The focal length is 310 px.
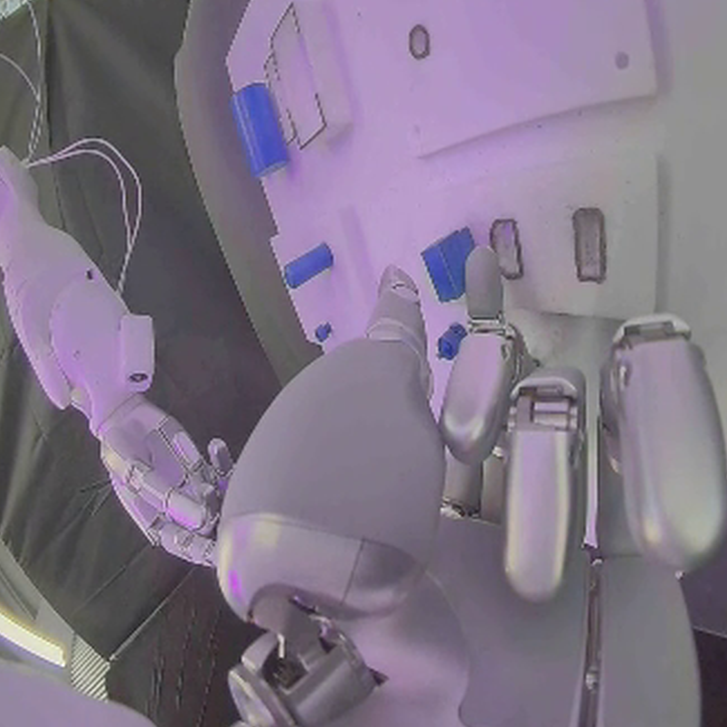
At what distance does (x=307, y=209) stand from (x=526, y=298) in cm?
19.7

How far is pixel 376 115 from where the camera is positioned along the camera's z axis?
0.472 ft

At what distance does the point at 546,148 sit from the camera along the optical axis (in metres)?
0.088

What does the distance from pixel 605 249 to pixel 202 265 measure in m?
1.216

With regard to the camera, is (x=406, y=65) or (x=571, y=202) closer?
(x=571, y=202)

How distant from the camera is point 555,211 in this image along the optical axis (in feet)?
0.303

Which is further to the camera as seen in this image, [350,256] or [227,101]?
[227,101]

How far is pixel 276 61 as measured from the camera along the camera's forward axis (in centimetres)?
16.8

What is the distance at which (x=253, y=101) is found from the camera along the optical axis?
20.6 centimetres

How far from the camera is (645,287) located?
75 millimetres

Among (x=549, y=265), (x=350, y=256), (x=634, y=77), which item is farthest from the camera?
(x=350, y=256)

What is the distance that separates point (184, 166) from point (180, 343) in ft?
1.658

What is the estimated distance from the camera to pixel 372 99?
0.141 m

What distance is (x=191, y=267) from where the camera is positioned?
1029 mm

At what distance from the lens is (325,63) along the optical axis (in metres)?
0.144

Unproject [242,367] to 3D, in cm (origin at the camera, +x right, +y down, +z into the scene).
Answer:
(-51.3, 1.8, 125.9)

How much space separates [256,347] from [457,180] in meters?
1.236

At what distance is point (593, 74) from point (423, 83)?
7.4 centimetres

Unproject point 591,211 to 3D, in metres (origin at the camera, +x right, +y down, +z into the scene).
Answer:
(0.078, -0.043, 0.080)

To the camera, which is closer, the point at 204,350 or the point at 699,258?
the point at 699,258

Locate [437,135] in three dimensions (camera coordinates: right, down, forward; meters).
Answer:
(0.030, -0.082, 0.118)

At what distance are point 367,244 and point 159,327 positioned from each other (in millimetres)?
1111

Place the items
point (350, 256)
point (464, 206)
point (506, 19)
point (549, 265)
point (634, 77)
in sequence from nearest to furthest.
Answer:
point (634, 77)
point (506, 19)
point (549, 265)
point (464, 206)
point (350, 256)
